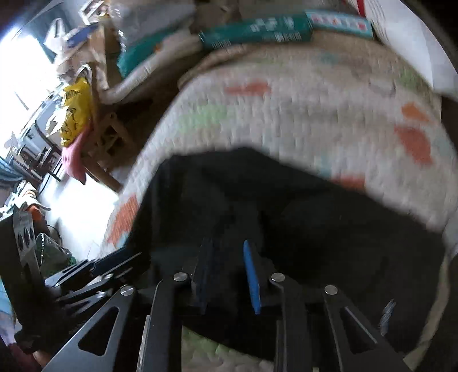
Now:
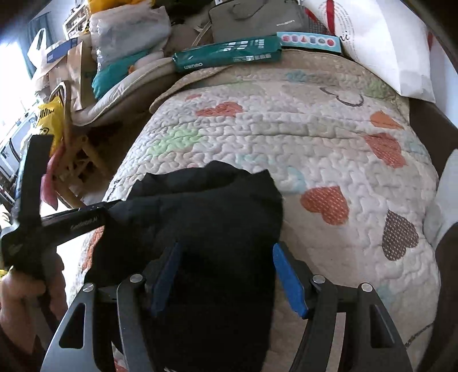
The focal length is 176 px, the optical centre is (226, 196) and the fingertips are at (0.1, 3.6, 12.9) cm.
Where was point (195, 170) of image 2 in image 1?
[223, 155]
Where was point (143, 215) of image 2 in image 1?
[172, 197]
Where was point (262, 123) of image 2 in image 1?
[291, 105]
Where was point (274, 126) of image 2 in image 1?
[303, 109]
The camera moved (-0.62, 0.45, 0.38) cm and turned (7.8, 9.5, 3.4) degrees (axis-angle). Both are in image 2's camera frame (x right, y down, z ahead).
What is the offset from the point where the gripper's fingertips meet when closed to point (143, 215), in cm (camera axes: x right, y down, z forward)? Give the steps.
Match in image 1: (172, 197)
Lens distortion: too large to triangulate
Depth ≈ 15.1 cm
Right of the camera ≈ -7.7 cm
Down from the camera ≈ 1.8 cm
From the fingertips = (right, down, depth) - fingertips = (-7.7, 1.8, 15.1) - (0.1, 3.6, 12.9) = (-7.8, -1.8, 2.2) cm
Would the fingertips close on that exact spot? no
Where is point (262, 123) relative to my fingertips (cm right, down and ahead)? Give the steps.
Match in image 1: (291, 105)
Lens distortion: too large to triangulate
Depth ≈ 27.0 cm
Right of the camera ≈ 6.0 cm
Down from the camera ≈ -12.2 cm
From the fingertips = (right, down, depth) - fingertips = (6.0, -12.2, 27.0) - (0.1, 3.6, 12.9) = (5.9, -15.8, 14.1) cm
Would the fingertips close on that exact spot? no
